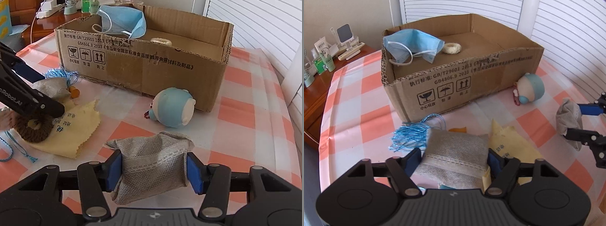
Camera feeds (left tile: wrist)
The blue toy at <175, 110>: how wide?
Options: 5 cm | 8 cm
5 cm
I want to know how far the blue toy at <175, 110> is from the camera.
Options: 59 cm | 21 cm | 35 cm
21 cm
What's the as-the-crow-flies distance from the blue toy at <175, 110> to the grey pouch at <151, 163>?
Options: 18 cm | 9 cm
9 cm
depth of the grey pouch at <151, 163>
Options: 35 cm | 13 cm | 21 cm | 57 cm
13 cm
